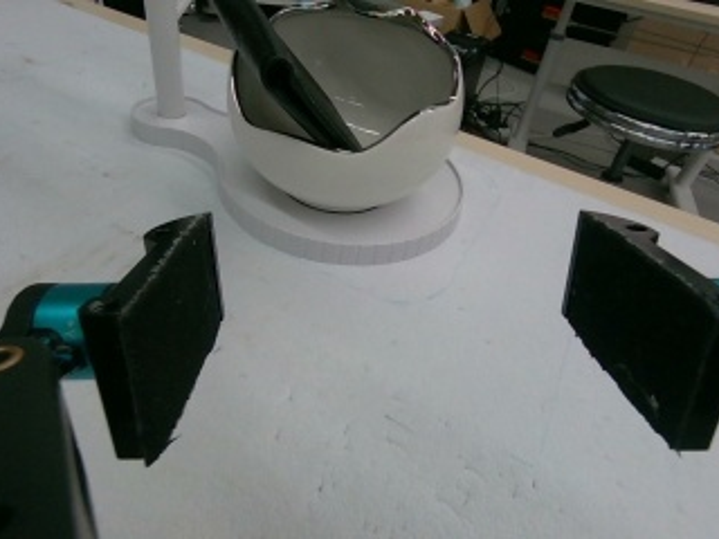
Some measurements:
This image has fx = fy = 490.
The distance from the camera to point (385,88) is 12 in.
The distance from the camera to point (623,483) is 8 in.
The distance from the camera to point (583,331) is 4 in.
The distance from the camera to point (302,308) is 10 in.
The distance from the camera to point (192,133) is 14 in.
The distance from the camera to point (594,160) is 76 in.
